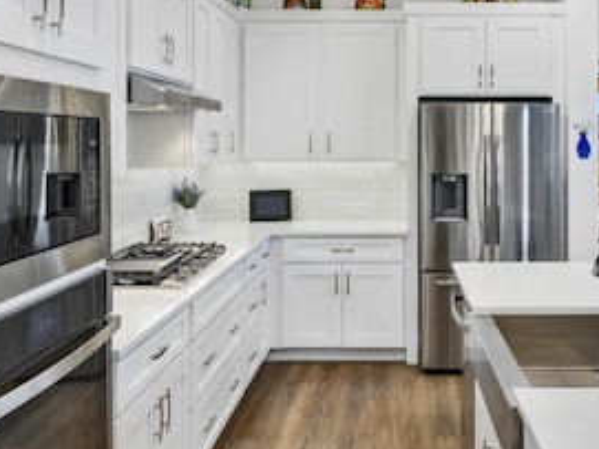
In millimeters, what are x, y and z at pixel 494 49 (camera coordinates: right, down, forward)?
(1263, -1131, 4411)

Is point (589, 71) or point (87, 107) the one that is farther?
point (589, 71)

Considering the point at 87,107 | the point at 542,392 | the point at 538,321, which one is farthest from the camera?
the point at 538,321

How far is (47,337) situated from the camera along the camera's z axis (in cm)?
162

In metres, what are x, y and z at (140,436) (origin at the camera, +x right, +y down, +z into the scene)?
(-0.47, 0.64, 2.27)

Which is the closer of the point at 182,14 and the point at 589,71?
the point at 182,14

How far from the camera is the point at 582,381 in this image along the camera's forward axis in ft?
7.27

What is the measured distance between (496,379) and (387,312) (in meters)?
2.89

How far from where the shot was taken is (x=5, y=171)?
1.42 m

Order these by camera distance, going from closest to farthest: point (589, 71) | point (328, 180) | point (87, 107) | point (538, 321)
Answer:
point (87, 107)
point (538, 321)
point (589, 71)
point (328, 180)

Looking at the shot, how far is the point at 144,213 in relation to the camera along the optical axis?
4.12 metres

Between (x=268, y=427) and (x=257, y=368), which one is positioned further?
(x=257, y=368)

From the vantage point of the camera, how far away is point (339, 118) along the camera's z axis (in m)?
4.83

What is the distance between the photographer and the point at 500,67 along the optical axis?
174 inches

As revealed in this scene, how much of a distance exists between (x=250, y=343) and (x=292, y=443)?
2.49 ft

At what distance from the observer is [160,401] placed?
244 centimetres

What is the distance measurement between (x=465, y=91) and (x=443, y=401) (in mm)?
1947

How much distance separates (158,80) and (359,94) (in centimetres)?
182

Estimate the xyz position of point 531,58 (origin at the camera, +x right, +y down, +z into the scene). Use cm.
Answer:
(151, -107, 438)

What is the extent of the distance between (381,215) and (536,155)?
132cm

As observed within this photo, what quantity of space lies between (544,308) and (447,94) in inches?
101

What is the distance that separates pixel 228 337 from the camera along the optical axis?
353 cm

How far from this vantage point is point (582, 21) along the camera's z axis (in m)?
4.28
